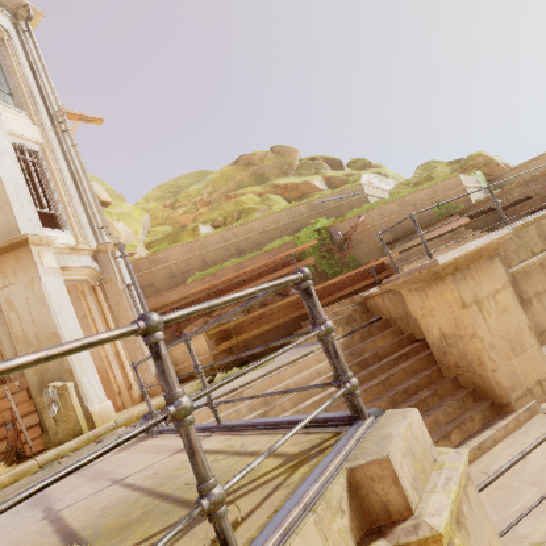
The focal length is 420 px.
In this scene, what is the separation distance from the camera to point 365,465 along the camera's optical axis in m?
2.00

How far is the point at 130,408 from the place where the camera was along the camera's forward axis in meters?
11.0

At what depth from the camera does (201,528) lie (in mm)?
2117

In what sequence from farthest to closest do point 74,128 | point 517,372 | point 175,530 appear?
point 74,128, point 517,372, point 175,530

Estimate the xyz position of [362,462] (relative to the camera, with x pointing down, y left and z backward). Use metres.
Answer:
(0.90, -0.43, -2.01)

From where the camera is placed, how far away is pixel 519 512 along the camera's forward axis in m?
4.14

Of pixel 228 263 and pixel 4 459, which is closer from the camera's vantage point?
pixel 4 459

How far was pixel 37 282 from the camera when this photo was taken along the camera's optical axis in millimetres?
9588

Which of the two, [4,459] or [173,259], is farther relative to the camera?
[173,259]

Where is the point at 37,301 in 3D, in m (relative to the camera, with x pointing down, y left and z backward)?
(0.62, 5.17, -9.53)

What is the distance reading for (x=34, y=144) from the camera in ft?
39.9

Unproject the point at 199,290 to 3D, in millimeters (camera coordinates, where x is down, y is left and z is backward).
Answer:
(531, 2333, -13615)

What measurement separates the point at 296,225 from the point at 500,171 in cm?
1005

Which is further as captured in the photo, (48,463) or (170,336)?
(170,336)

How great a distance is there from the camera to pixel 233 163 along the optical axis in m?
30.2

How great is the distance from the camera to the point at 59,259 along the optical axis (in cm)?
1086

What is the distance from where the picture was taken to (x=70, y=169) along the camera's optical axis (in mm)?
12736

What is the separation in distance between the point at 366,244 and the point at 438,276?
29.9 ft

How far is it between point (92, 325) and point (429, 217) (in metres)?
12.0

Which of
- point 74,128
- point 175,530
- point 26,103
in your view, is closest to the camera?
point 175,530

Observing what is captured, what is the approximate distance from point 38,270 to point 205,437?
7.25 metres

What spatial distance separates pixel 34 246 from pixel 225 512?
32.2ft

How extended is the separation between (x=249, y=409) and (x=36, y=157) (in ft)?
32.9
